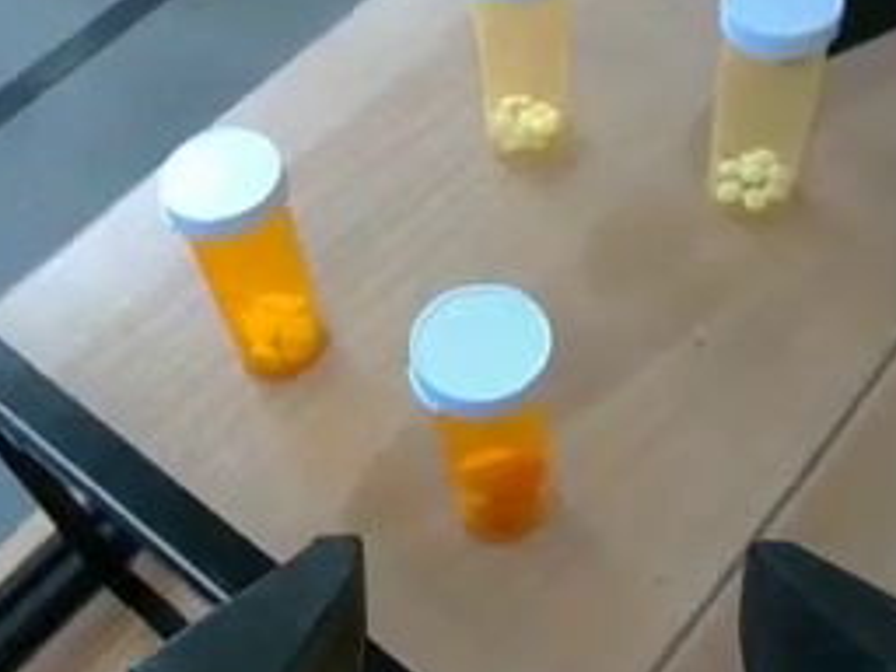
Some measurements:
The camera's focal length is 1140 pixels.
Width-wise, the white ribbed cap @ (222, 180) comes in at 26 mm.
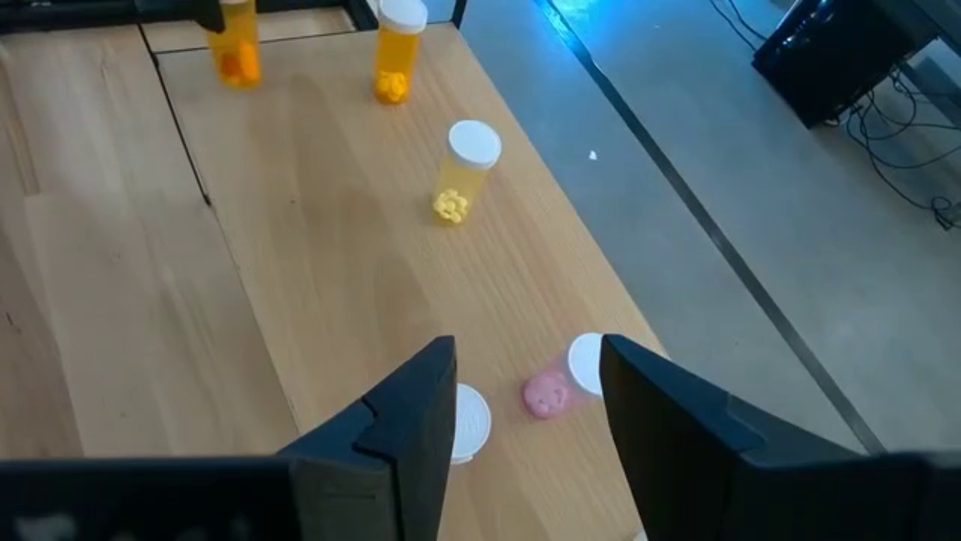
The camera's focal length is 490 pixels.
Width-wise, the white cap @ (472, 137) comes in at 26 mm.
